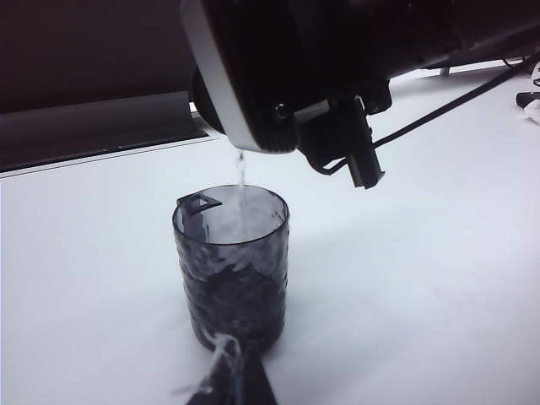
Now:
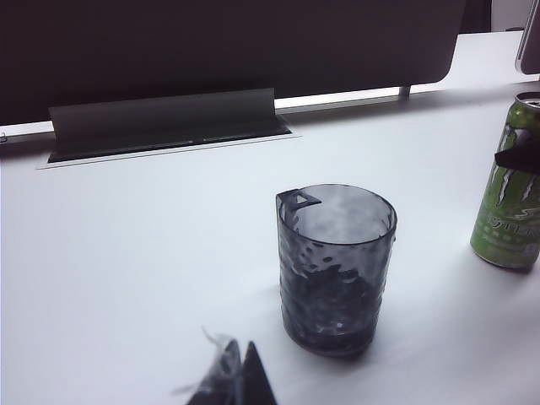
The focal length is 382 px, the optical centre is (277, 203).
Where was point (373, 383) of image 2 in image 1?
[281, 375]
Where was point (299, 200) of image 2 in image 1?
[199, 203]
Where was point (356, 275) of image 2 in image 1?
[253, 272]
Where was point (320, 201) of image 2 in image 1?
[220, 202]
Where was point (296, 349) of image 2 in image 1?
[206, 353]
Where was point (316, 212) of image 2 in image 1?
[218, 213]
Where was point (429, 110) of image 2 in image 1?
hidden
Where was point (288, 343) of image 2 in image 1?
[198, 348]
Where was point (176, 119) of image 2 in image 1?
[80, 128]
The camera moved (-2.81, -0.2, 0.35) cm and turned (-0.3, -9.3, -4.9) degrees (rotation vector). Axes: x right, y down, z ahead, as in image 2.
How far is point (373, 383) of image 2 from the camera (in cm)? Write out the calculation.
In image 1: (281, 375)
Lens distortion: small
With the camera's turn undone = (281, 375) rotated by (0.3, 9.3, 4.9) degrees = (329, 377)
Shift in x = 329 - 373 = -44 px
Pixels from centre = 329 - 277 = 52 px
Depth = (focal length * move right - pixels from centre * move ahead) / shift = (382 * (-2.81) - 52 * 0.35) / (-44) = (-1073.42 - 18.2) / (-44) = -1091.62 / (-44) = 24.8 cm
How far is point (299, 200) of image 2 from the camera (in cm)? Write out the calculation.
In image 1: (199, 203)
Lens distortion: small
With the camera's turn undone = (199, 203) rotated by (0.3, 9.3, 4.9) degrees = (262, 197)
Shift in x = 262 - 299 = -37 px
Pixels from centre = 262 - 277 = -15 px
Depth = (focal length * move right - pixels from centre * move ahead) / shift = (382 * (-2.81) - (-15) * 0.35) / (-37) = (-1073.42 - (-5.25)) / (-37) = -1068.17 / (-37) = 28.9 cm
